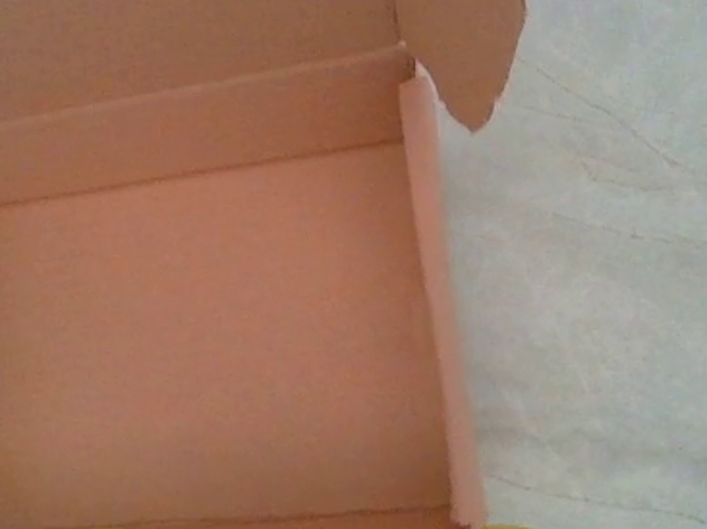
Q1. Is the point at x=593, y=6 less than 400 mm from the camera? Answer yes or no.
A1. Yes.

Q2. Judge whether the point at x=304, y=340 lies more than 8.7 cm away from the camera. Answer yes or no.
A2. Yes.

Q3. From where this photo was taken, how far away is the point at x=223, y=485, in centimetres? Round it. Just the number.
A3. 21

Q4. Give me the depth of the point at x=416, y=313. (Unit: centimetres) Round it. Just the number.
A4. 21

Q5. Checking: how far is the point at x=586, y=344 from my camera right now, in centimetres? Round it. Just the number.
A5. 22

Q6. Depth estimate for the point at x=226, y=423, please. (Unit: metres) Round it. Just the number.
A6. 0.21

